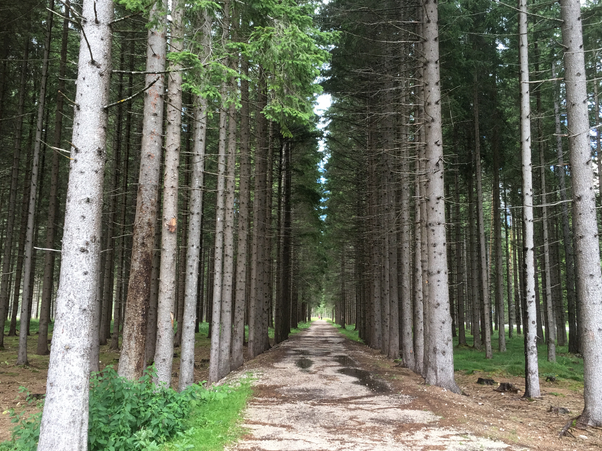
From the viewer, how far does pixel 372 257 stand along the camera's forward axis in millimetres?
22282

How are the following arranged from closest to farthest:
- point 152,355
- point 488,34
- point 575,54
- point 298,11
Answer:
point 298,11
point 575,54
point 488,34
point 152,355

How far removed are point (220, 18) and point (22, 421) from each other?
708cm

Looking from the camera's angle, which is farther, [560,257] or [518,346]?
[560,257]

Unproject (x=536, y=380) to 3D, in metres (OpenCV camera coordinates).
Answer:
(6.10, 3.99, 10.98)

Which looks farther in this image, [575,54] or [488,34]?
[488,34]

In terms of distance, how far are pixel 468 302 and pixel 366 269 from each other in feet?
48.5

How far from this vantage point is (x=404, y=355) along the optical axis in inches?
626

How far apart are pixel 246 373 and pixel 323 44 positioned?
10093 mm

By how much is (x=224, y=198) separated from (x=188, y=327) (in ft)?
13.8

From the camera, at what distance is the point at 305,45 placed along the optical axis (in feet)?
22.0

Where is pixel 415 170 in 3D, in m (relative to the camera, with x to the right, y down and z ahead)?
(4.01, -1.92, 14.78)

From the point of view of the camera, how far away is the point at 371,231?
17.3 m

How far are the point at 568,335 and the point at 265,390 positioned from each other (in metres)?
21.8

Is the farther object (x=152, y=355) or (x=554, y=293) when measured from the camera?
(x=554, y=293)

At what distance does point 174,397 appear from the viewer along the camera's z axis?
22.7 feet

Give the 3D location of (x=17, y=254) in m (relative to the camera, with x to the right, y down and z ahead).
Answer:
(-17.26, 1.72, 26.26)

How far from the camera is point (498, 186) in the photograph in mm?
19114

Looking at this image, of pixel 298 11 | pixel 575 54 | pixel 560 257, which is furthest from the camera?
pixel 560 257

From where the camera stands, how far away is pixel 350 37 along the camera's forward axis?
15299 mm

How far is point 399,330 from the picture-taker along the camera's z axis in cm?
2148

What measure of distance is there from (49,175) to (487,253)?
26.7m

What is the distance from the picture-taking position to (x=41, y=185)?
20.0 metres
